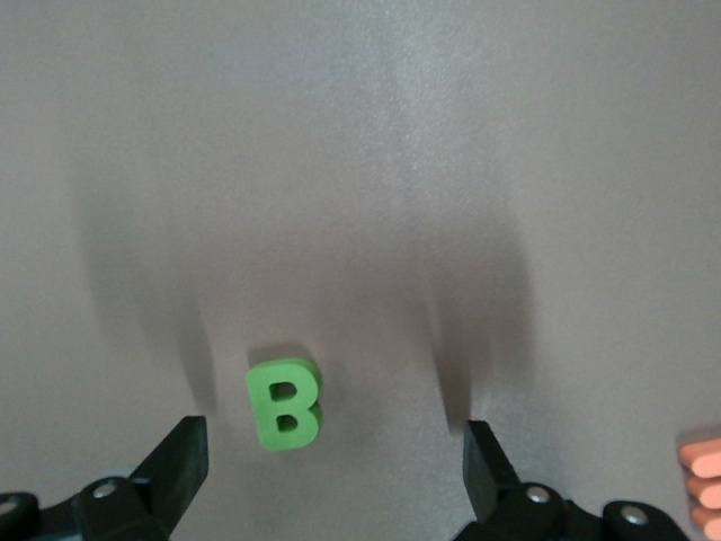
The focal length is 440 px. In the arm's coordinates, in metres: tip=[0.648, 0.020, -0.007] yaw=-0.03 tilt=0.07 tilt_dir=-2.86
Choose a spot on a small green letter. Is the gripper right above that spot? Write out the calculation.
Small green letter: pixel (284, 386)
Spot straight below the gripper: (336, 440)
Error right in the picture ≈ -0.018 m
Error up in the picture ≈ 0.023 m
Picture right, in the arm's axes = (cos(yaw), sin(yaw)) = (cos(-0.03), sin(-0.03)) = (1.000, -0.030)
Picture up, in the arm's axes = (-sin(yaw), cos(yaw)) = (0.030, 1.000)
Move = error right × picture right + error up × picture up = -0.018 × (1.000, -0.030) + 0.023 × (0.030, 1.000) = (-0.017, 0.024) m
Target = tip + move = (0.648, 0.020) + (-0.017, 0.024) = (0.631, 0.044) m
Distance to move = √((-0.017)² + 0.024²) = 0.029 m
Lined up (within 0.02 m)? 0.029 ≥ 0.02, so no
